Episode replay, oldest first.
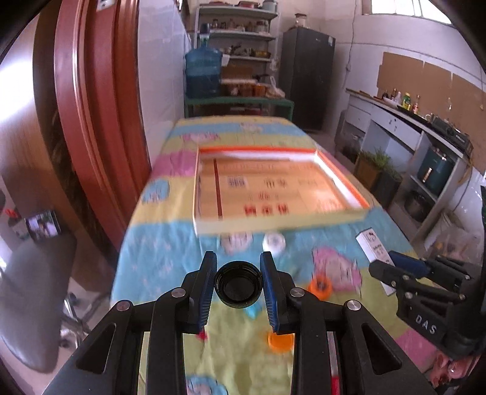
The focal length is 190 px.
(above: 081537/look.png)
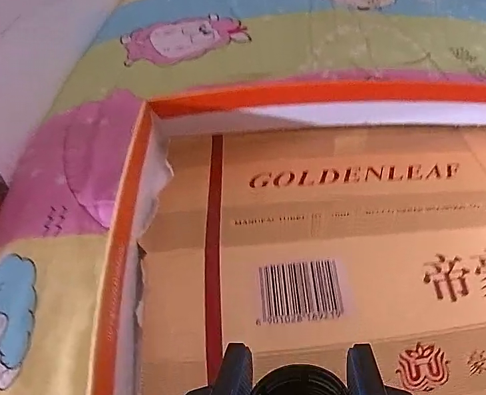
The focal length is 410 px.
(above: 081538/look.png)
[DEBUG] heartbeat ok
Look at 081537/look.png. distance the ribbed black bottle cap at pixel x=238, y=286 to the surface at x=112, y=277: 66 cm
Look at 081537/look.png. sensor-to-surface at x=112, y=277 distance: 53 cm
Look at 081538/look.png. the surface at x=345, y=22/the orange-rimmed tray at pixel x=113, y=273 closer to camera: the orange-rimmed tray at pixel x=113, y=273
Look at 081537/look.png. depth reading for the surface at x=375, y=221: 30 cm
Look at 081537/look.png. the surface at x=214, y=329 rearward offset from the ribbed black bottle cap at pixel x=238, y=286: 6 cm
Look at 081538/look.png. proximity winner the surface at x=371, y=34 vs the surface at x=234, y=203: the surface at x=234, y=203
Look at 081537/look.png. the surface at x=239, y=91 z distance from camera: 120 cm
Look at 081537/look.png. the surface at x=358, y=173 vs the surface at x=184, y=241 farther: the surface at x=358, y=173
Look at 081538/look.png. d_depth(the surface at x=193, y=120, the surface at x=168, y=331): 8 cm
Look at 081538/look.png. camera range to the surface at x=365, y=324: 15 cm
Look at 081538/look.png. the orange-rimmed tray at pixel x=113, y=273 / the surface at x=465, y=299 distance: 14 cm
